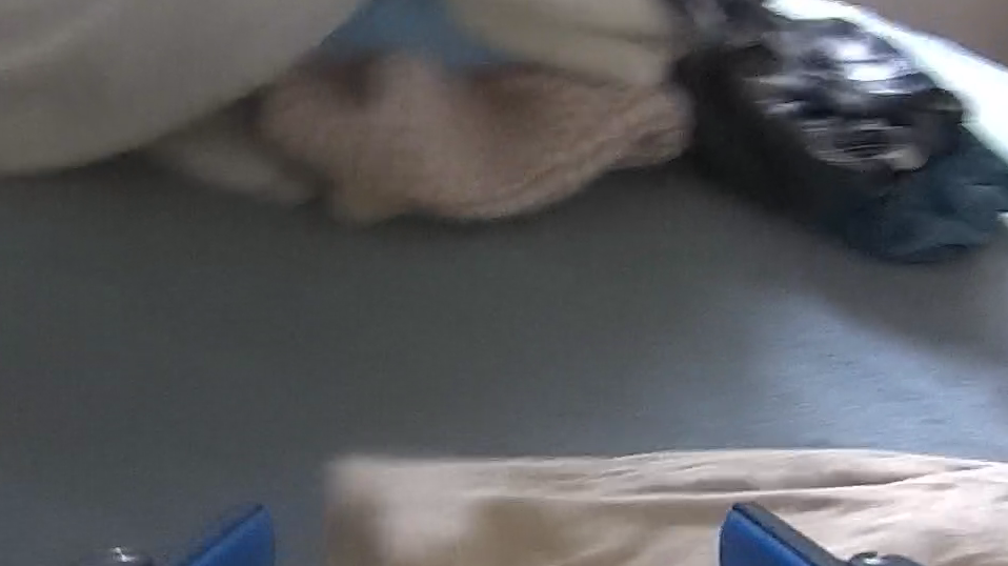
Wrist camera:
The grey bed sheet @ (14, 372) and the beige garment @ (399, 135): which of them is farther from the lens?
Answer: beige garment
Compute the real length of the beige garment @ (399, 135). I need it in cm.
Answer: 21
